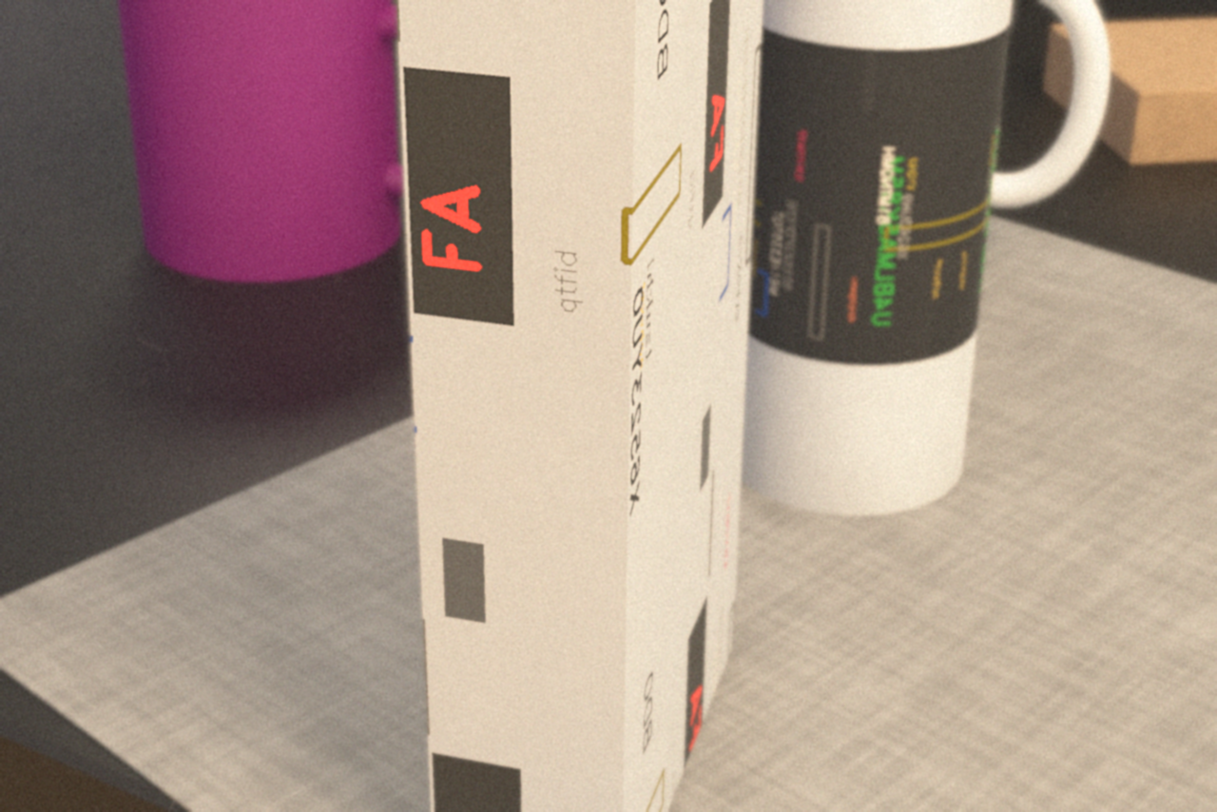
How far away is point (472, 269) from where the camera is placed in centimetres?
28.1

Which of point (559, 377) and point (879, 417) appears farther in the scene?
point (879, 417)

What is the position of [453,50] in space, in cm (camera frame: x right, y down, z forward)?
(-2.2, -5.0, 26.6)

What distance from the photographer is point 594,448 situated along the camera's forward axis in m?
0.289

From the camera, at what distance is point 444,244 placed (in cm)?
28.0

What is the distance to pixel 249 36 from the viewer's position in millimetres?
546

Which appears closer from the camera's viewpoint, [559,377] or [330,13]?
[559,377]

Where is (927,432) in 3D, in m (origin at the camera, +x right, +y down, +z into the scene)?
(0.076, 0.006, 0.453)

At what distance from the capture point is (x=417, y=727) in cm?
38.2

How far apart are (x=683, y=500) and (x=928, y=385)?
13.1cm

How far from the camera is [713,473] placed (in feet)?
1.175

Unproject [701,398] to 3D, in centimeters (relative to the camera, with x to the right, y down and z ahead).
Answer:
(1.6, -0.1, 33.7)

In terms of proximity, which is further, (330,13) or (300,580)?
(330,13)

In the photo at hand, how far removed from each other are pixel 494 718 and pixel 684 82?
0.109 m

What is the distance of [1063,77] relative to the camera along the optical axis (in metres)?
0.733

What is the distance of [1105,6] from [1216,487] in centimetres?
45.0

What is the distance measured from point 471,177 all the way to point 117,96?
503 mm

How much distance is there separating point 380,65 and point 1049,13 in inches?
15.40

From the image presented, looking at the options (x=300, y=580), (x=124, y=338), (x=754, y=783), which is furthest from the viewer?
(x=124, y=338)

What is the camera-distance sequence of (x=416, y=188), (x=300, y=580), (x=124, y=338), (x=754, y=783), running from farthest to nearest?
1. (x=124, y=338)
2. (x=300, y=580)
3. (x=754, y=783)
4. (x=416, y=188)

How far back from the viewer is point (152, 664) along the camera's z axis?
401 mm

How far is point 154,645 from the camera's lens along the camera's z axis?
16.02 inches

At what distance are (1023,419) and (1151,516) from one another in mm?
54
